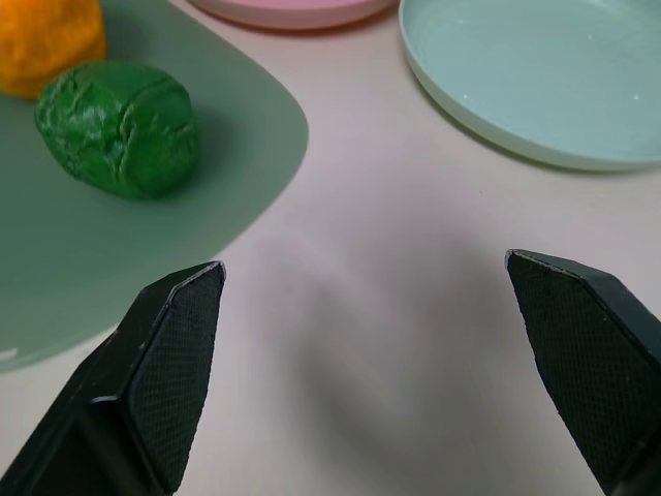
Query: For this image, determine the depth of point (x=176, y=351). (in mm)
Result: 70
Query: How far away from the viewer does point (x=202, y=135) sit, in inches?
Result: 8.2
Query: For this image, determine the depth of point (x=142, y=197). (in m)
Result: 0.169
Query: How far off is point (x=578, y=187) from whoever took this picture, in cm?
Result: 21.2
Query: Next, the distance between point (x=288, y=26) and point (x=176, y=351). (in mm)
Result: 234
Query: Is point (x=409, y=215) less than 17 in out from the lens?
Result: Yes
